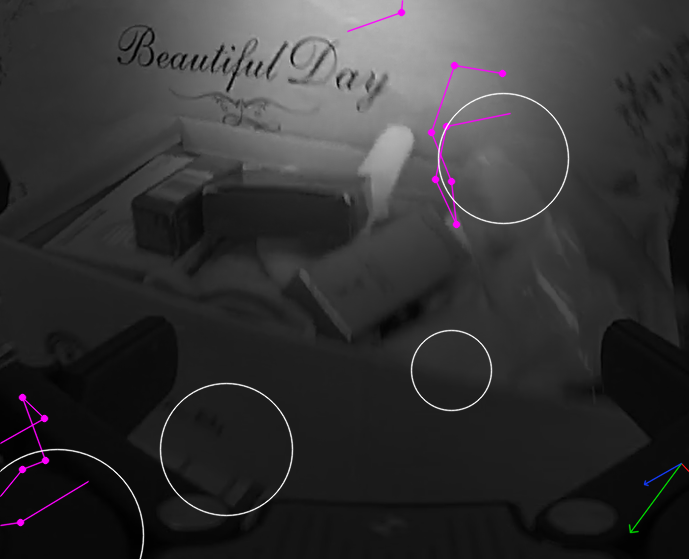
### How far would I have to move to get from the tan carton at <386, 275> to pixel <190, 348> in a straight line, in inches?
3

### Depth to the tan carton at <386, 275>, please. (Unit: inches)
10

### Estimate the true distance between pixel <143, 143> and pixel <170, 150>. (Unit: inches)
1

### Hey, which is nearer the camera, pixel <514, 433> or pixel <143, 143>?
pixel <514, 433>

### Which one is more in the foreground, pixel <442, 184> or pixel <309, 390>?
pixel <309, 390>

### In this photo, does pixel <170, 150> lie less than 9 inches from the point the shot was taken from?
No

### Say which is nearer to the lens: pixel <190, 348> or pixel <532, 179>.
pixel <190, 348>

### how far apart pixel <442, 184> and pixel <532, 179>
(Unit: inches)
2

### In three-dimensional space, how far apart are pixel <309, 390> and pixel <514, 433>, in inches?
3

